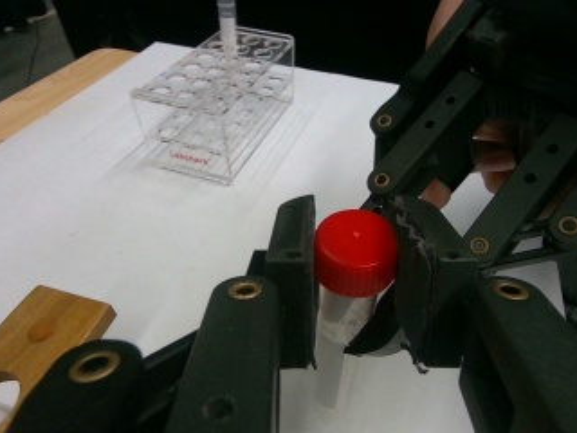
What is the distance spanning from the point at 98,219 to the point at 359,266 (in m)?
0.287

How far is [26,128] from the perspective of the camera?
0.406 metres

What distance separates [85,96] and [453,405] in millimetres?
465

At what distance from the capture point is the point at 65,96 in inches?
19.33

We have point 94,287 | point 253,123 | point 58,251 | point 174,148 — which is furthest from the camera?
point 253,123

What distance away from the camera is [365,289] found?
8.6 cm

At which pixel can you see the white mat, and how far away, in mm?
(71, 217), 320 mm

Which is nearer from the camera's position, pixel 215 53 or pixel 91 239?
pixel 91 239

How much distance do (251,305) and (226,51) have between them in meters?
0.361

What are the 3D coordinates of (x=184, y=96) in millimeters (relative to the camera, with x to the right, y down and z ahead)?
(-82, -96, 321)

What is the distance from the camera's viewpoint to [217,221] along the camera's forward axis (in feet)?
1.036

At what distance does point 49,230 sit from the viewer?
1.019 feet

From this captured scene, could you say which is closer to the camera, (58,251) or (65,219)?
(58,251)

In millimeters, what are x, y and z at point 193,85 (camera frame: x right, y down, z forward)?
(-78, -109, 332)

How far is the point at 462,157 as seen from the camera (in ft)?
0.470

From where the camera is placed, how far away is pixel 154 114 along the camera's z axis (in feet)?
1.402

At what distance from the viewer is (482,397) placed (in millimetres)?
66

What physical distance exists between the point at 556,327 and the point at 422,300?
0.023 metres
